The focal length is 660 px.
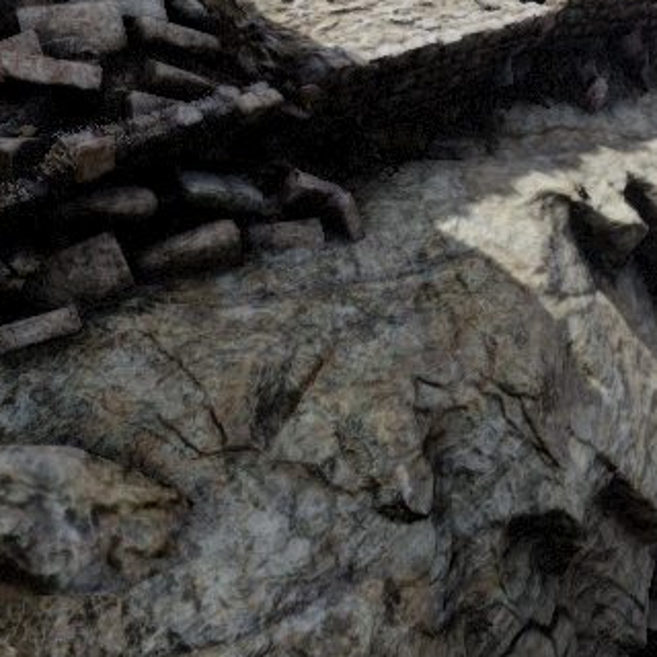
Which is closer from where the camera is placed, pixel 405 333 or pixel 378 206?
pixel 405 333

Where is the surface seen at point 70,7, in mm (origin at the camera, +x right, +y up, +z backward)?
(-1872, 2290, -4712)

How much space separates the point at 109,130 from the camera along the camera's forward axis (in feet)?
13.3

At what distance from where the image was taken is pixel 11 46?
4374 millimetres

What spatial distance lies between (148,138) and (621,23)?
668 centimetres

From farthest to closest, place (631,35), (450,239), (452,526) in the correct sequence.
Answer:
(631,35) → (450,239) → (452,526)

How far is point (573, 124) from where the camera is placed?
7.98 metres

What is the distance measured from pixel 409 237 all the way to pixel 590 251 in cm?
248

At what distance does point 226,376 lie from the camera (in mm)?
4001

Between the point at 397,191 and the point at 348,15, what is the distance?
5.29ft

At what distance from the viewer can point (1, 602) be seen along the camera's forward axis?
2.83 metres

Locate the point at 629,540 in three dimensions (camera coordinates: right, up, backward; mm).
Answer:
(2615, -1907, -6058)

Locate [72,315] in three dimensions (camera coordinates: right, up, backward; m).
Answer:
(-1.58, 0.08, -3.89)

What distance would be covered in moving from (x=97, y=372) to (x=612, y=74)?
763cm

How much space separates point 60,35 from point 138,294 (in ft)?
6.55

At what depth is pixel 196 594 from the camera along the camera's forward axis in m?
3.14

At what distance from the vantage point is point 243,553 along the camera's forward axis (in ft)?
11.1

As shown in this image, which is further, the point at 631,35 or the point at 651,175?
the point at 631,35

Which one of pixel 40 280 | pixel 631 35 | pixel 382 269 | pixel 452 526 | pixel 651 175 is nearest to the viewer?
pixel 40 280

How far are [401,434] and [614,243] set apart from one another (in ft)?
13.3

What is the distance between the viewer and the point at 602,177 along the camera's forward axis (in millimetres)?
7390

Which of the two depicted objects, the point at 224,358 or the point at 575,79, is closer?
the point at 224,358

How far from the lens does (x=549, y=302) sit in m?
5.80
